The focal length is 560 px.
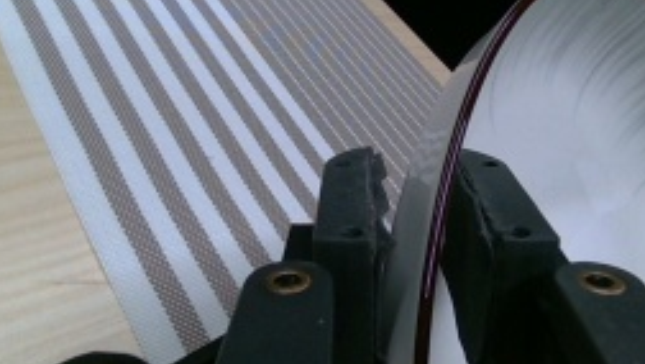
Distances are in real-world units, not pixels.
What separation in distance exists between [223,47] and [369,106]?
0.107 meters

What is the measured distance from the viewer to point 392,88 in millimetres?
422

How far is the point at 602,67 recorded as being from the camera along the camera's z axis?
16.3 centimetres

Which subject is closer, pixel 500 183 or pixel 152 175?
pixel 500 183

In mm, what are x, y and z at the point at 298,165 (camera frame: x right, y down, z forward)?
(-13, -10, 324)

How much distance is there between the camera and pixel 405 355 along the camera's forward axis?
75 mm

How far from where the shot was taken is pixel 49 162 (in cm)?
26.2

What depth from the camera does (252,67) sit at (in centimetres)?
37.0

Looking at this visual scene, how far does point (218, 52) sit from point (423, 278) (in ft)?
1.040

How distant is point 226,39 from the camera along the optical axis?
0.380m

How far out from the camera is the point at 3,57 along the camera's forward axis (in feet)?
0.963

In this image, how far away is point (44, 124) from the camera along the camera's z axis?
10.84 inches

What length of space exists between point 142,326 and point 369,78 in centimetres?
25.9

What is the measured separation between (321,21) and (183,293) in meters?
0.278

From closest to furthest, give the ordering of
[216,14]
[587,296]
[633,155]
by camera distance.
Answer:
[587,296] → [633,155] → [216,14]

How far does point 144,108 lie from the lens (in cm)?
30.8

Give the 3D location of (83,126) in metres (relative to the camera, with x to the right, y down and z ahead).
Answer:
(-0.118, -0.027, 0.283)

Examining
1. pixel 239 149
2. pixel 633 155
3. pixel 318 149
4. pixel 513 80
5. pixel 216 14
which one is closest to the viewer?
pixel 513 80

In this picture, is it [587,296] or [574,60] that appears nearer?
[587,296]

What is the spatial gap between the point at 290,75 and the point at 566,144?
0.242 m

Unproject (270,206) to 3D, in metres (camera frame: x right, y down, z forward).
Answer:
(-0.027, 0.013, 0.294)

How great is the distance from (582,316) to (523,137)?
0.105 metres
